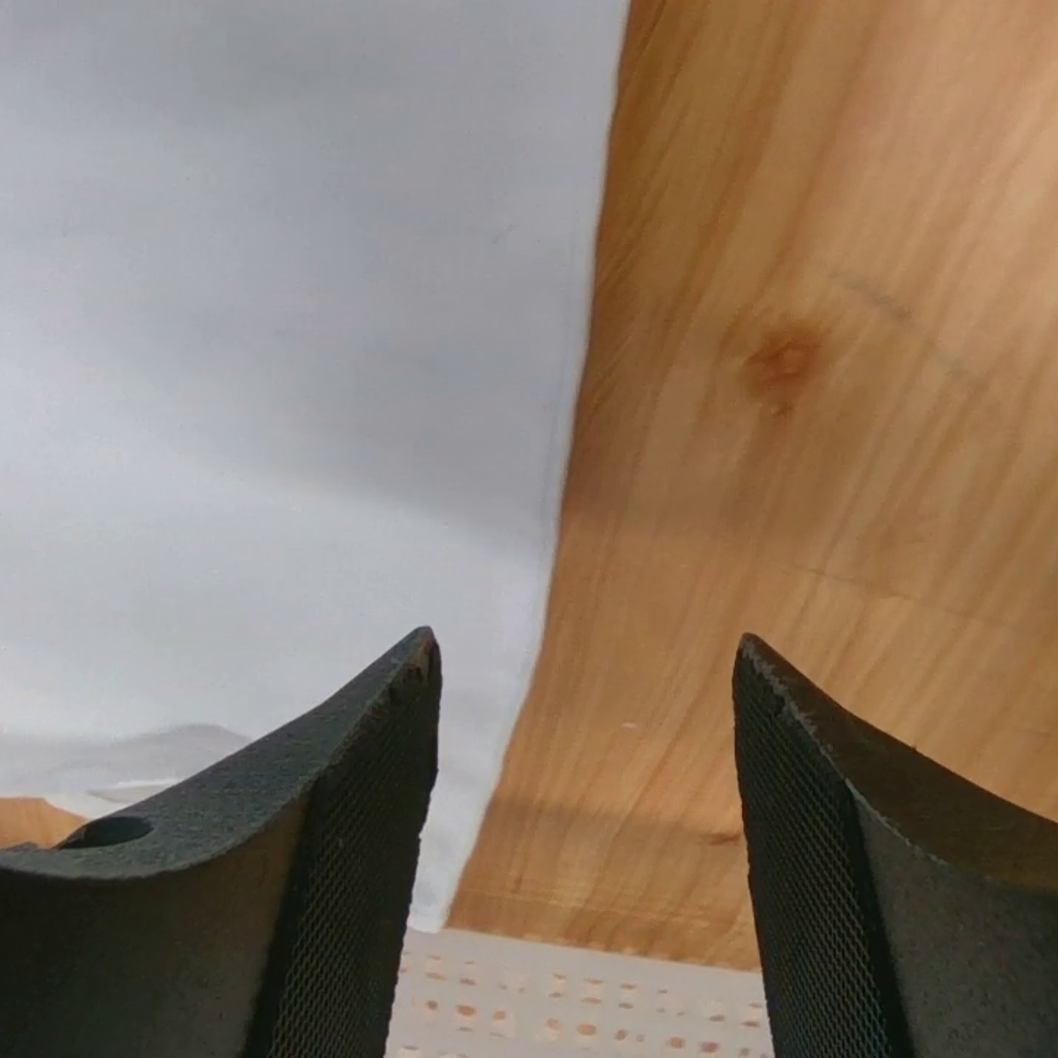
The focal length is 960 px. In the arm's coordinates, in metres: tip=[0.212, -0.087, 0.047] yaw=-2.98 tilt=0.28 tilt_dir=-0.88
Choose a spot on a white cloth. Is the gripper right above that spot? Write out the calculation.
White cloth: pixel (116, 266)
Going straight down, the gripper lands at: (618, 514)
Error right in the image ≈ -0.087 m
Error up in the image ≈ 0.045 m
Image right, in the arm's axes = (cos(yaw), sin(yaw)) = (cos(-2.98), sin(-2.98)) = (-0.987, -0.161)
Image up, in the arm's axes = (-sin(yaw), cos(yaw)) = (0.161, -0.987)
Move = error right × image right + error up × image up = -0.087 × (-0.987, -0.161) + 0.045 × (0.161, -0.987) = (0.093, -0.030) m
Goal = tip + move = (0.212, -0.087) + (0.093, -0.030) = (0.305, -0.117) m
Distance to move = √(0.093² + (-0.030)²) = 0.098 m
Lined up (within 0.02 m)? 0.098 ≥ 0.02, so no
